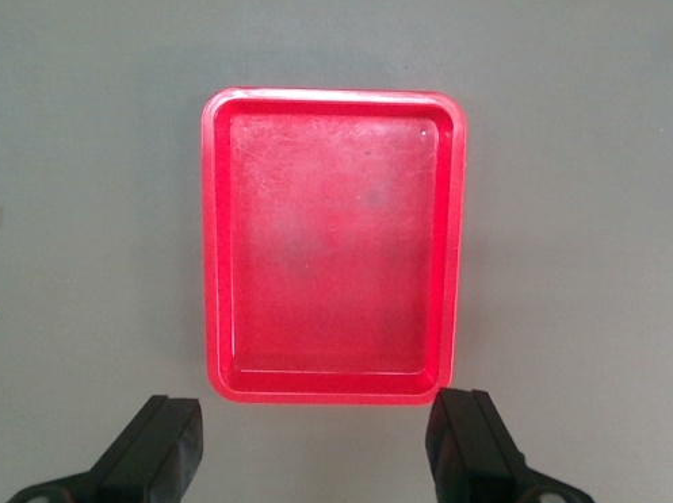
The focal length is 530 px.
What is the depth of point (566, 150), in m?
0.56
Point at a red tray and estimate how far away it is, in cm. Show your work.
Location: (332, 188)
Edges: (329, 401), (334, 90)
Size in pixels = sqrt((334 - 329)^2 + (401 - 90)^2) = 311 px
Real size ≈ 33.0 cm
Depth = focal length * real size / size in pixels = 530 * 33.0 / 311 = 56.2 cm
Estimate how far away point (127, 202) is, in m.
0.56
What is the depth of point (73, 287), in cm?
57.6
